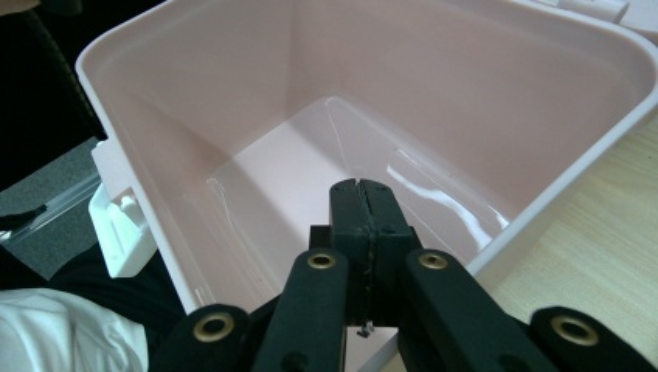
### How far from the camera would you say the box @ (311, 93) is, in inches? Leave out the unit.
12

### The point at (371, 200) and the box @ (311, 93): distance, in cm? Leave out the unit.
22

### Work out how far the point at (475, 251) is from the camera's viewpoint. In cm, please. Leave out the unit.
20

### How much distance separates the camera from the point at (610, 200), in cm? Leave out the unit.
21

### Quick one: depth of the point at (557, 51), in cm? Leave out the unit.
13

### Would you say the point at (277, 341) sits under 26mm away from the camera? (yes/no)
No.

